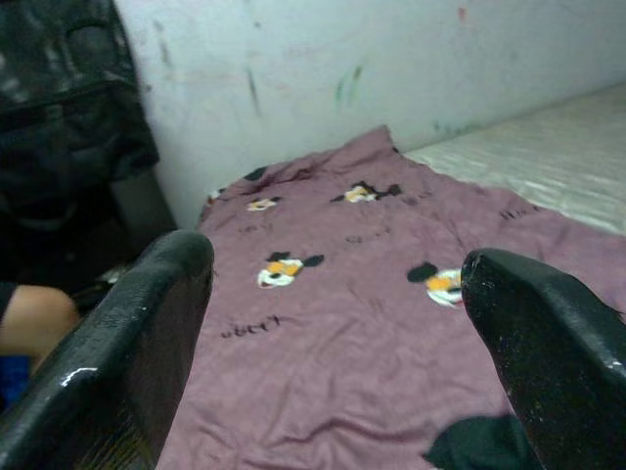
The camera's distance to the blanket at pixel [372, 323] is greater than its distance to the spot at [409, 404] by 14.9 cm.
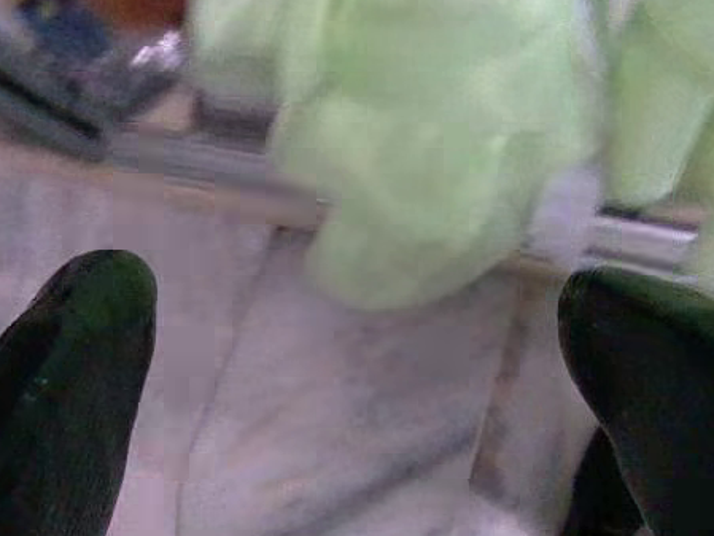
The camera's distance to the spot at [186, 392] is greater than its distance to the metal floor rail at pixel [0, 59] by 24.5 cm.
